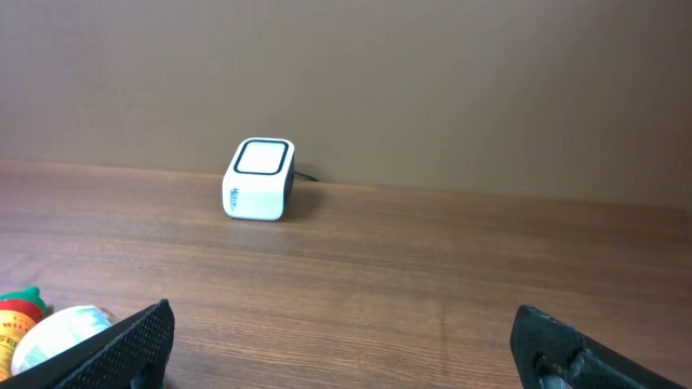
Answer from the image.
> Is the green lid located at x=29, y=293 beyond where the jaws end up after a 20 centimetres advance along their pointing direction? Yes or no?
no
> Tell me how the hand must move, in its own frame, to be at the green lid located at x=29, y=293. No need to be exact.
The hand-frame displacement from the fingertips to the green lid located at x=29, y=293 is 28 centimetres to the left, 14 centimetres down and 17 centimetres forward.
